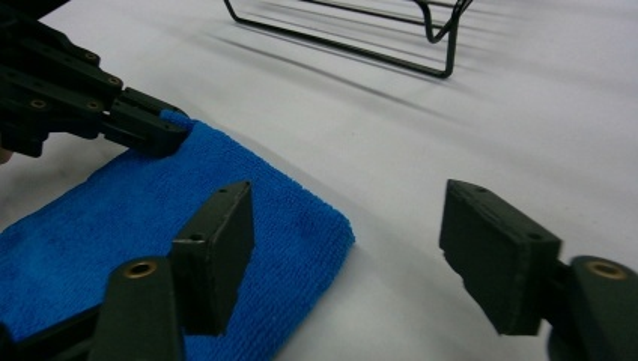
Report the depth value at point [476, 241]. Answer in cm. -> It's about 8.1cm away.
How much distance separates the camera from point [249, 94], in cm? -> 22.3cm.
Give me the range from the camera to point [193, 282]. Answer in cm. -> Around 6.7cm.
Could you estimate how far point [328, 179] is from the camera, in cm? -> 16.8cm, roughly.
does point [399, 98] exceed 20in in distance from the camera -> No.
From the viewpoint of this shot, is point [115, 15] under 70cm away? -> Yes.
